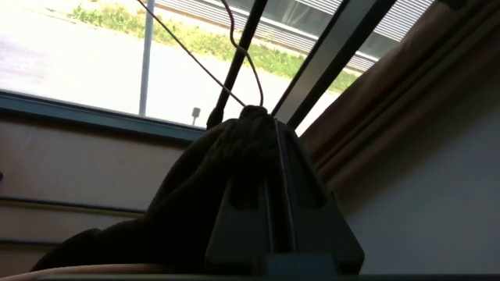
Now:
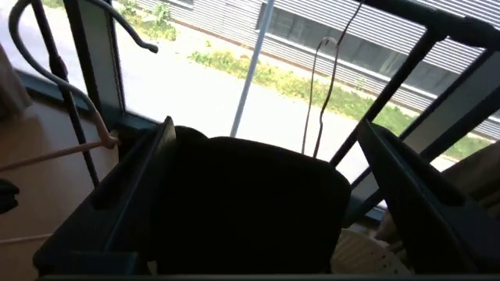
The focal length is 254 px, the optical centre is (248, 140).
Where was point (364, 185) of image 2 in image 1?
hidden
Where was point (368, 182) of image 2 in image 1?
hidden
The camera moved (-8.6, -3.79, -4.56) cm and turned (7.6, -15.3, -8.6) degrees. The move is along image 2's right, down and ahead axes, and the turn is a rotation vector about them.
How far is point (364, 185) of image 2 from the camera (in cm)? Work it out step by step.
Match in image 1: hidden, so can't triangulate
Estimated depth: about 74.2 cm
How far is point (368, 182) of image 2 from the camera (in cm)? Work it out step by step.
Match in image 1: hidden, so can't triangulate
Estimated depth: about 74.1 cm
